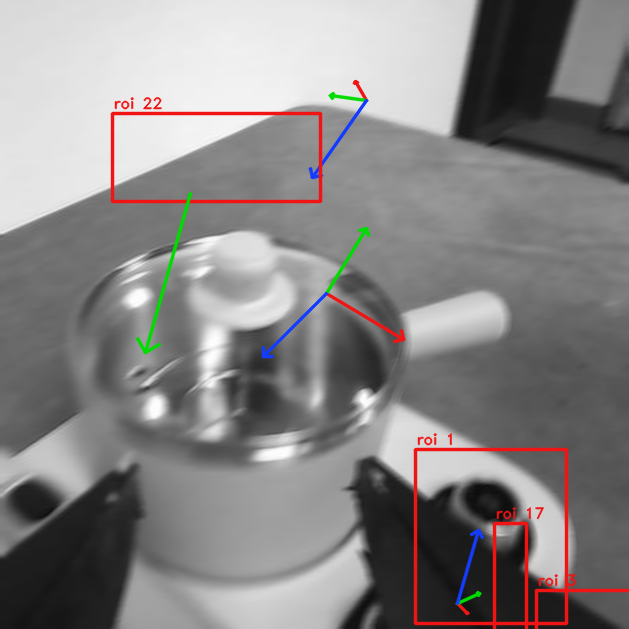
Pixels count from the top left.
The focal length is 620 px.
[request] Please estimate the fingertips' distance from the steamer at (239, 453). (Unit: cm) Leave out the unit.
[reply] 12
